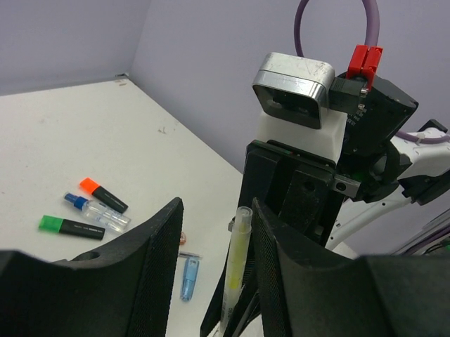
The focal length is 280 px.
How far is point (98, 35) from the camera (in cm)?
77.7
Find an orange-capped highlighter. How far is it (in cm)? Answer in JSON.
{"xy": [103, 196], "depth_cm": 55.4}
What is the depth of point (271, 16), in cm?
70.2
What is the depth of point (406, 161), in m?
0.310
